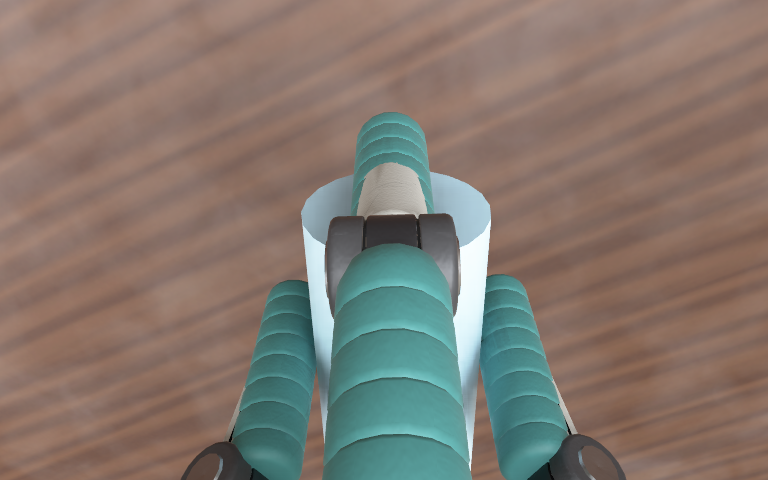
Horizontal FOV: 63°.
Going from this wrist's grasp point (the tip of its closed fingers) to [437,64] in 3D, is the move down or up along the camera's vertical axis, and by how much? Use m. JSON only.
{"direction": "up", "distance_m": 0.077}

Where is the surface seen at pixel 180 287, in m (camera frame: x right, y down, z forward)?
(-0.097, 0.023, 0.297)

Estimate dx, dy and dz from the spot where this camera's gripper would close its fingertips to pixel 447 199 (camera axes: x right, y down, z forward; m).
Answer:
(0.010, -0.017, -0.011)

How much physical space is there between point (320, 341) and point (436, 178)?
41 mm

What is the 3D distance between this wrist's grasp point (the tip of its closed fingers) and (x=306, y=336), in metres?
0.022

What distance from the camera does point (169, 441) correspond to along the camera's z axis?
353 millimetres

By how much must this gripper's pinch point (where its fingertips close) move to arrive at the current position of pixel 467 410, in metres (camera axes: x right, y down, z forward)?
(0.015, 0.027, 0.000)

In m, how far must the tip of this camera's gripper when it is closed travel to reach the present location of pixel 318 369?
0.024

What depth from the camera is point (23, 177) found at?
26.9 centimetres

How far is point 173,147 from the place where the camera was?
0.853 ft

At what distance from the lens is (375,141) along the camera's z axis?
0.111 metres

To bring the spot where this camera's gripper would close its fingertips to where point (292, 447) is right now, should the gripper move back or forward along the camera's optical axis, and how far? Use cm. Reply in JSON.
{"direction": "back", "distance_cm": 2.0}

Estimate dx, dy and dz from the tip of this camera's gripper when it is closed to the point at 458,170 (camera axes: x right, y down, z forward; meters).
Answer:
(0.029, -0.039, 0.130)

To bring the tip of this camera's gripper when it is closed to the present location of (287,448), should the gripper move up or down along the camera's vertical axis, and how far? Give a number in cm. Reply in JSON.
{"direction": "down", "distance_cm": 2.8}

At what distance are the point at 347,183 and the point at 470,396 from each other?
0.052 m

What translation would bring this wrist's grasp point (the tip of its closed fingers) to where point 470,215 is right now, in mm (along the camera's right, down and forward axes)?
(14, -14, -16)

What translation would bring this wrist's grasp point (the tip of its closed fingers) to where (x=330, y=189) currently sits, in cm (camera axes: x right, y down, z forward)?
(-1.3, -2.0, -0.6)

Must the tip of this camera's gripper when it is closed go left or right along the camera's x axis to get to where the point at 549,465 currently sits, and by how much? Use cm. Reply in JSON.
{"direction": "right", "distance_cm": 2.7}

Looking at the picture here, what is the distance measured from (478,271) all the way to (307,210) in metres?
0.034

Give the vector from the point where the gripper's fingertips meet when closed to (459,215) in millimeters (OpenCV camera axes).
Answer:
(12, -14, -16)
